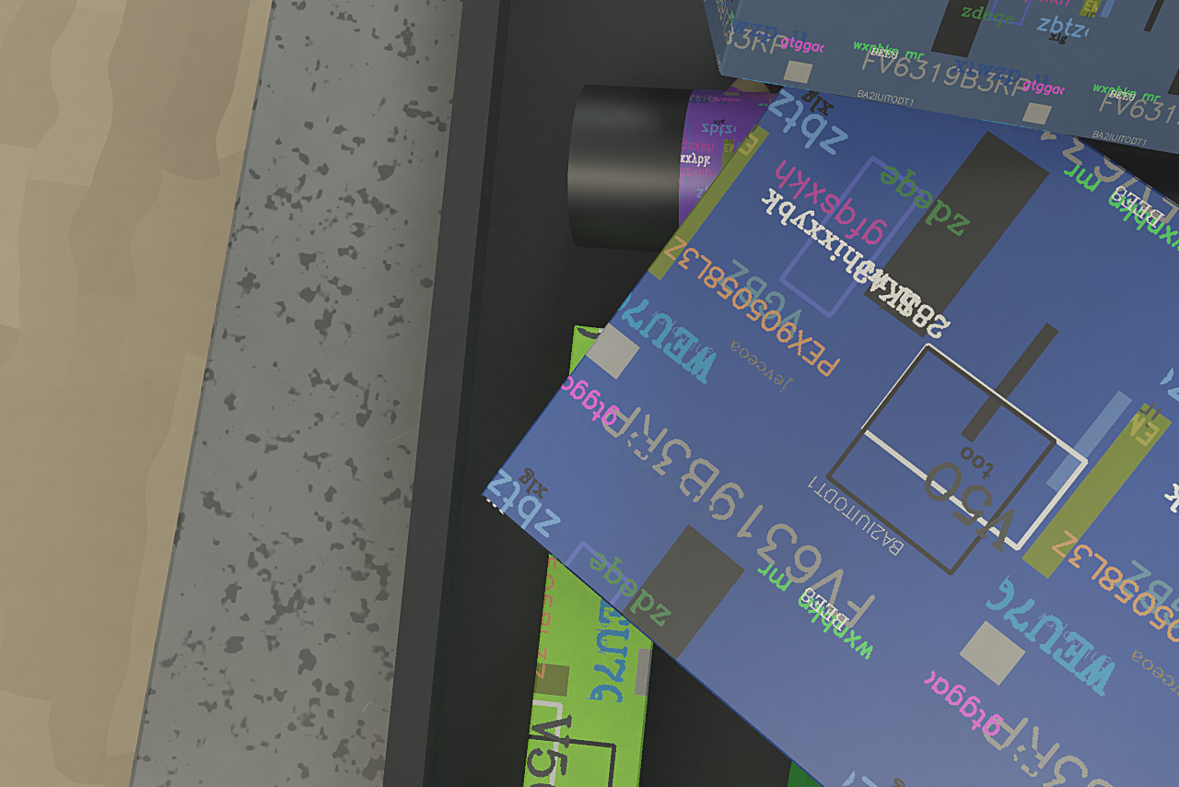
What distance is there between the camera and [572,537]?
1.946 ft

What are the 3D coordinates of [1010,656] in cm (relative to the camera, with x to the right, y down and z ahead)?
(12.6, 7.9, 54.4)

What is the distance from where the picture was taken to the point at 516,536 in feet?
2.27

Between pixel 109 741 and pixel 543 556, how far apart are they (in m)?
0.96

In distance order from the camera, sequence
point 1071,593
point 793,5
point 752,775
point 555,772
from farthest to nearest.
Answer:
1. point 752,775
2. point 555,772
3. point 1071,593
4. point 793,5

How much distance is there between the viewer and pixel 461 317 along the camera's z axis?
632 mm

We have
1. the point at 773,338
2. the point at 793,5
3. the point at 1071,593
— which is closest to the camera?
the point at 793,5

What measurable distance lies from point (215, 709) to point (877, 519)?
0.887 ft

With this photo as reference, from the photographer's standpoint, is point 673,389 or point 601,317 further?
point 601,317

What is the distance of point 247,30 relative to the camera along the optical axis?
165.1 cm

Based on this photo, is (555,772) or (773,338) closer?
(773,338)

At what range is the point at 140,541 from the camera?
5.150ft

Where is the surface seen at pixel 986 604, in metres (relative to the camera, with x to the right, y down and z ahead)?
(0.120, 0.064, 0.548)

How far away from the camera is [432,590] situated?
0.61m

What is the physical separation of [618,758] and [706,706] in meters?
0.06

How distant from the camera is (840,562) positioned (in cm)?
56.4

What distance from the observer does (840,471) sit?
1.859 ft

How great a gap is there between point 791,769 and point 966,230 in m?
0.22

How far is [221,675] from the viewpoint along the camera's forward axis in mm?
682

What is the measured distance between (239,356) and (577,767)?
0.21 m

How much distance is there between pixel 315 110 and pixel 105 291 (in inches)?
37.07

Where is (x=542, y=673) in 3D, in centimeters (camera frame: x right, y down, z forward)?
(-1.7, 9.8, 63.8)
